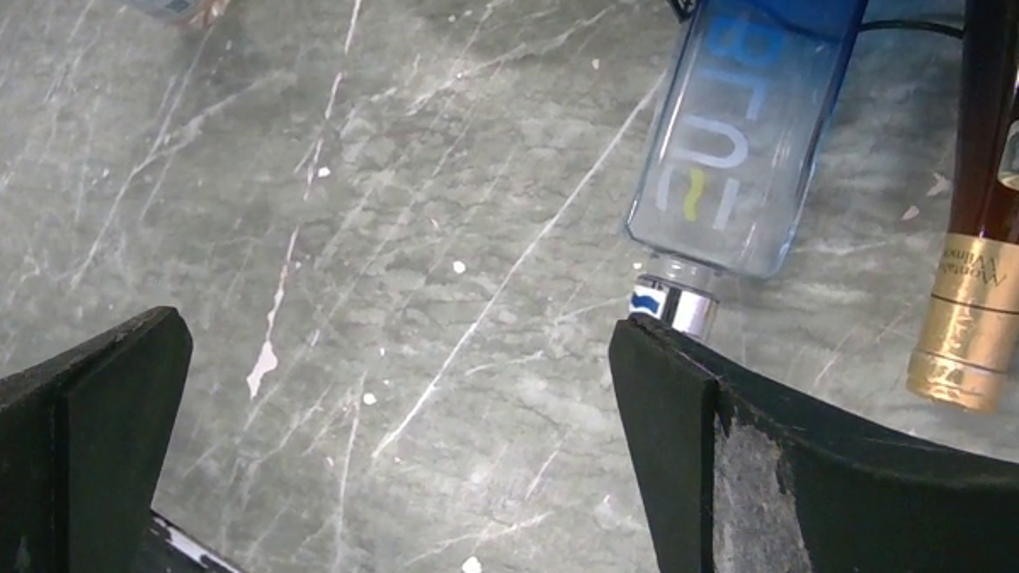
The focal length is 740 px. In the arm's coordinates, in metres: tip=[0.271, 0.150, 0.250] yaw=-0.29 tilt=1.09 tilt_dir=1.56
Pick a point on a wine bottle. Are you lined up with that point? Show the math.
Wine bottle: at (1001, 220)
Where the gripper would land if lowered straight down: (648, 336)
Error right in the picture ≈ 0.135 m
Error up in the picture ≈ 0.039 m
Picture right, in the arm's axes = (cos(yaw), sin(yaw)) = (cos(-0.29), sin(-0.29)) = (0.958, -0.286)
Picture up, in the arm's axes = (-sin(yaw), cos(yaw)) = (0.286, 0.958)
Move = error right × picture right + error up × picture up = 0.135 × (0.958, -0.286) + 0.039 × (0.286, 0.958) = (0.140, -0.001) m
Target = tip + move = (0.271, 0.150) + (0.140, -0.001) = (0.411, 0.149) m
Length of the move = √(0.140² + (-0.001)²) = 0.140 m
Lined up (within 0.02 m)? 0.140 ≥ 0.02, so no
